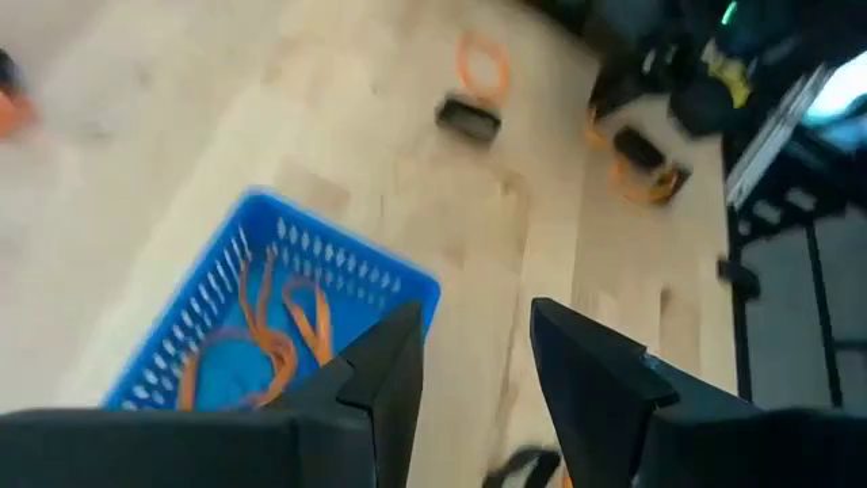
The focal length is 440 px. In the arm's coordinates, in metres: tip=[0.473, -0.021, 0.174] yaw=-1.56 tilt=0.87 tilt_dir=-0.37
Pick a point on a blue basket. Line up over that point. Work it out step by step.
Blue basket: at (369, 279)
Going straight down, the gripper lands at: (333, 397)
Error right in the image ≈ 0.007 m
Error up in the image ≈ 0.063 m
Image right, in the arm's axes = (cos(yaw), sin(yaw)) = (cos(-1.56), sin(-1.56)) = (0.011, -1.000)
Image up, in the arm's axes = (-sin(yaw), cos(yaw)) = (1.000, 0.011)
Move = error right × image right + error up × image up = 0.007 × (0.011, -1.000) + 0.063 × (1.000, 0.011) = (0.063, -0.006) m
New position = tip + move = (0.473, -0.021) + (0.063, -0.006) = (0.536, -0.027) m
Distance to move = √(0.063² + (-0.006)²) = 0.063 m
Lined up before the move (within 0.02 m)? 0.063 ≥ 0.02, so no
